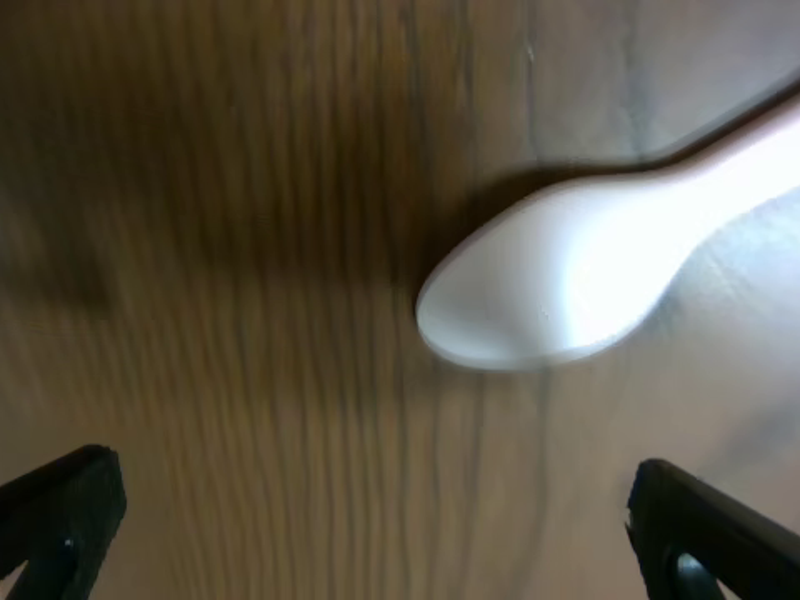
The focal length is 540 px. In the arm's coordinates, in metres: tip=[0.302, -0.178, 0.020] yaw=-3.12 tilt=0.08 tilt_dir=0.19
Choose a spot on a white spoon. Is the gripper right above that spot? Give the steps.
White spoon: at (540, 290)
Spot straight below the gripper: (382, 389)
Offset right in the image ≈ 0.032 m
Offset up in the image ≈ 0.027 m
Image right, in the arm's axes = (cos(yaw), sin(yaw)) = (cos(-3.12), sin(-3.12)) = (-1.000, -0.022)
Image up, in the arm's axes = (-sin(yaw), cos(yaw)) = (0.022, -1.000)
Move = offset right × image right + offset up × image up = 0.032 × (-1.000, -0.022) + 0.027 × (0.022, -1.000) = (-0.031, -0.028) m
Target = tip + move = (0.302, -0.178) + (-0.031, -0.028) = (0.271, -0.206) m
Distance to move = √((-0.031)² + (-0.028)²) = 0.042 m
Lined up (within 0.02 m)? 0.042 ≥ 0.02, so no
